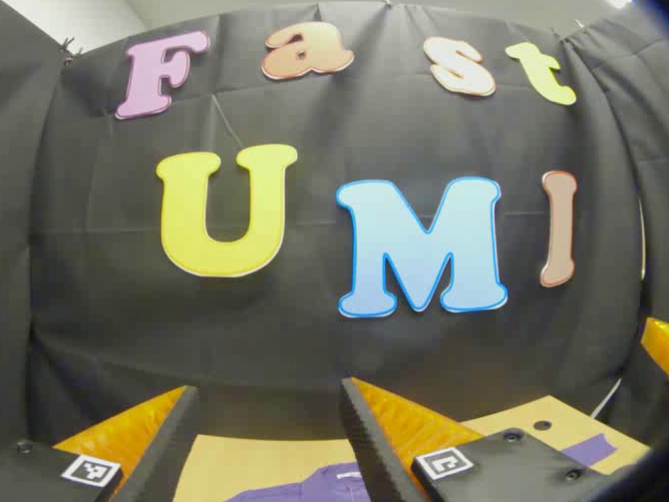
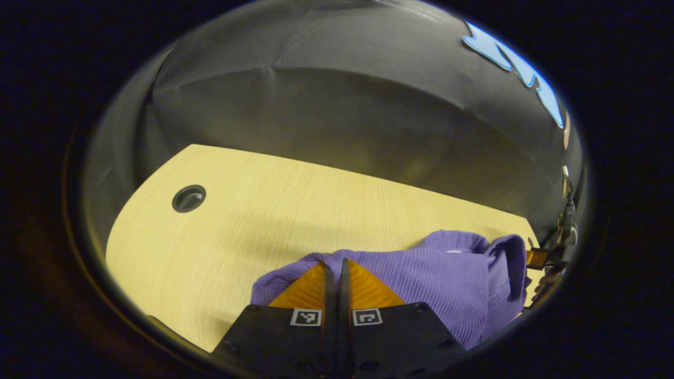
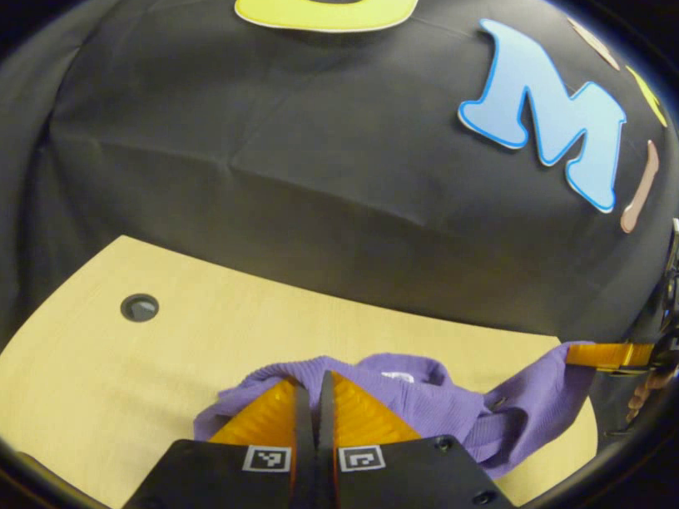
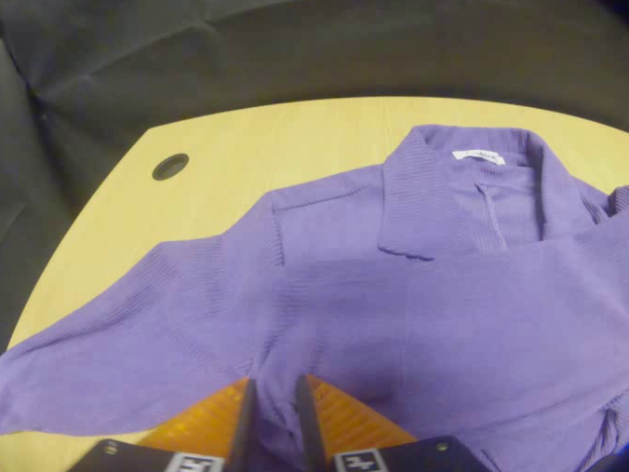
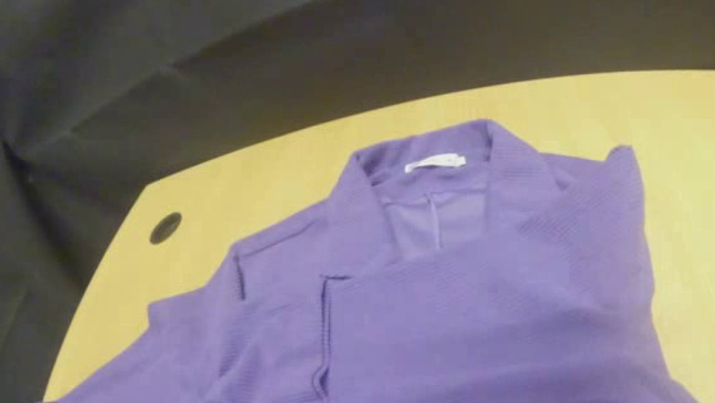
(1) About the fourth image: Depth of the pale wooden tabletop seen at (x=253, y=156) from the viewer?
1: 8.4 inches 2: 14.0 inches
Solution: 2
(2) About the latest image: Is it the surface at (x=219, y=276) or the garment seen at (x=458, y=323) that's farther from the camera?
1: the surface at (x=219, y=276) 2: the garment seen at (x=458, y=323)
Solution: 1
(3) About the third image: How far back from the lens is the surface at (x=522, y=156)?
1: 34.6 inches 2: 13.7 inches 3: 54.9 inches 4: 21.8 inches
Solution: 2
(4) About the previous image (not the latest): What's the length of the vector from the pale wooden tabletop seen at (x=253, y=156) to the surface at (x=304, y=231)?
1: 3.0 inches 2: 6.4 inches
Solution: 2
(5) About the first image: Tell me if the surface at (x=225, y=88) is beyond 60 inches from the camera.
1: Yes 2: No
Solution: 2
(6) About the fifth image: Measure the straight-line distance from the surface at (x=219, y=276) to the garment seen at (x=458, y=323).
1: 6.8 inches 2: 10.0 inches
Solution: 2
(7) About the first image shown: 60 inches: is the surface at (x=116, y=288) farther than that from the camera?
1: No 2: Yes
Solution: 1
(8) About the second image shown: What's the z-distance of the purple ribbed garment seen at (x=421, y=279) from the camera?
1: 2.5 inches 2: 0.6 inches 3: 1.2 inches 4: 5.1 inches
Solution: 4
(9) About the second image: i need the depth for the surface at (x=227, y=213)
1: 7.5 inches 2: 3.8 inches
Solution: 1
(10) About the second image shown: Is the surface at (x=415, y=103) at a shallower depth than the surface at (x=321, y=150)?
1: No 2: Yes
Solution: 2
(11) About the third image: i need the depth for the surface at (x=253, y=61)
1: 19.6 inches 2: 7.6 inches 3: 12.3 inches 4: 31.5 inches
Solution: 3
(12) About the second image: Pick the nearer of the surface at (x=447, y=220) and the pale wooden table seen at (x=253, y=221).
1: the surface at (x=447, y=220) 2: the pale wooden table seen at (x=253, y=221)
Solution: 2
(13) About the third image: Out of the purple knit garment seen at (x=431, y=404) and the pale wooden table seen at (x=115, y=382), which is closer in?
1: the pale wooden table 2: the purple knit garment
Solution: 2
